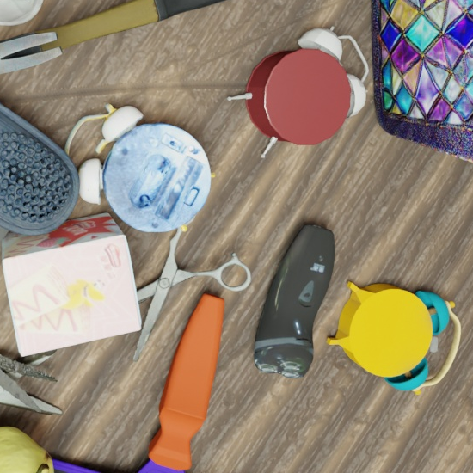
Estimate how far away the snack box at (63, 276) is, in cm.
62.5
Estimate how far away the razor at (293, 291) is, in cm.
70.9
